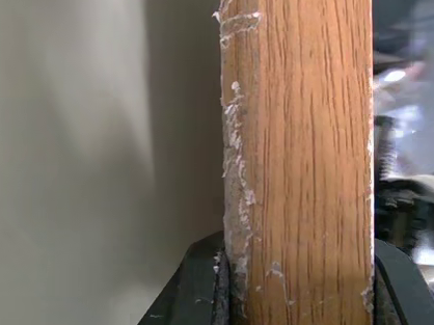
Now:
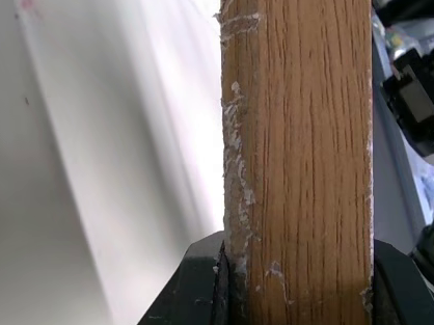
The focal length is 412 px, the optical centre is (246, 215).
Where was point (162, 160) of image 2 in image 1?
hidden
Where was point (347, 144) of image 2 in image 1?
moved
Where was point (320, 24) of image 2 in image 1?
moved
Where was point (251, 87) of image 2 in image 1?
moved
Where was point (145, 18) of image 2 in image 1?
out of view
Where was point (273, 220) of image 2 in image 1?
moved
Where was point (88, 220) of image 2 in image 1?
hidden
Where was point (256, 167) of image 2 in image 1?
moved
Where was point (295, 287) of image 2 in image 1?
moved
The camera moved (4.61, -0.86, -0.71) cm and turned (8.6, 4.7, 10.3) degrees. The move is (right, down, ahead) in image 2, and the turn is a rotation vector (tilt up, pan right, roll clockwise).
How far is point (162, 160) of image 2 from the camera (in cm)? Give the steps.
In image 1: hidden, so can't triangulate
Depth ≈ 27.2 cm
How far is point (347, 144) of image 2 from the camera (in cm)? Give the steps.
In image 1: it moved, so can't triangulate
Depth ≈ 7.4 cm
